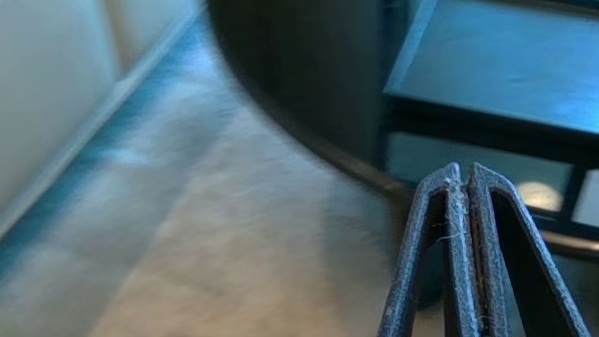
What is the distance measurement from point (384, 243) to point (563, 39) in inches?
19.15

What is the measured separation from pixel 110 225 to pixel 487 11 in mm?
731

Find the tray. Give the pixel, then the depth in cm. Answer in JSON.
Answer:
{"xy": [598, 72], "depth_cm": 62.5}

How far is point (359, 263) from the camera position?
3.418 feet

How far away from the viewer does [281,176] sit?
1.208 metres

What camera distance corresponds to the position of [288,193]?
117.1cm

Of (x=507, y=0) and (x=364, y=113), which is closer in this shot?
(x=364, y=113)

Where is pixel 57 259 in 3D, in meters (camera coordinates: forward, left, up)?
(1.113, 0.378, -0.148)

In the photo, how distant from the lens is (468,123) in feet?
1.936

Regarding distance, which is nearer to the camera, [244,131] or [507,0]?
[507,0]

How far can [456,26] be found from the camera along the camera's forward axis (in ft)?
2.277

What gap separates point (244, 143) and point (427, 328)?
55.4cm

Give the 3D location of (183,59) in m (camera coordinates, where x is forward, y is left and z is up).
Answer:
(1.502, 0.241, 0.229)

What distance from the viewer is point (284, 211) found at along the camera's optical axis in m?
1.138

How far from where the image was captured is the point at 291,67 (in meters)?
0.674

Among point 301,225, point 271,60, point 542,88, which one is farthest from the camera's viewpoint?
point 301,225

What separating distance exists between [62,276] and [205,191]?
268 millimetres

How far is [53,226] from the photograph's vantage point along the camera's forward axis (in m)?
1.168
